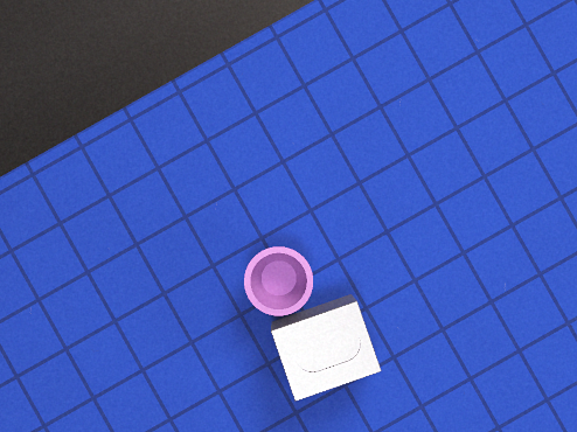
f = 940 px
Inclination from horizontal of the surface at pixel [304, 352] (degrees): 0
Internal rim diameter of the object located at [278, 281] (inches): 1.5
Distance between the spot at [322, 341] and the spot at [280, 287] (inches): 2.6
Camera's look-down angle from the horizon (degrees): 90
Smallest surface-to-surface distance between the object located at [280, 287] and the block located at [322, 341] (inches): 0.2
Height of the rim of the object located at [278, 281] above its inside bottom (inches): 1.3
